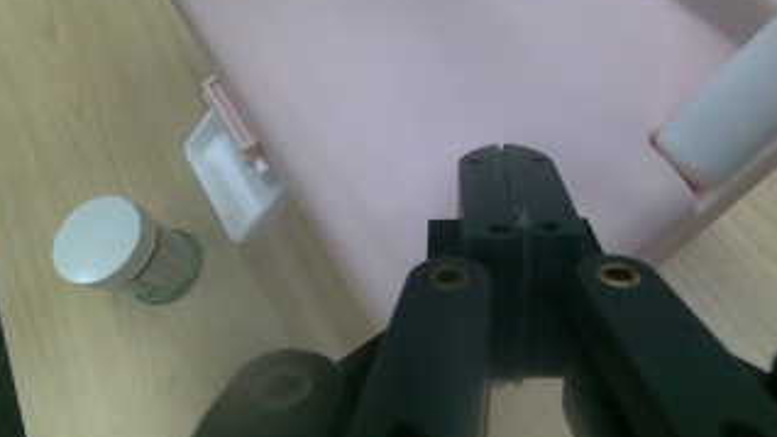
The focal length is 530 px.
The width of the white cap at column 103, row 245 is 0.042 metres.
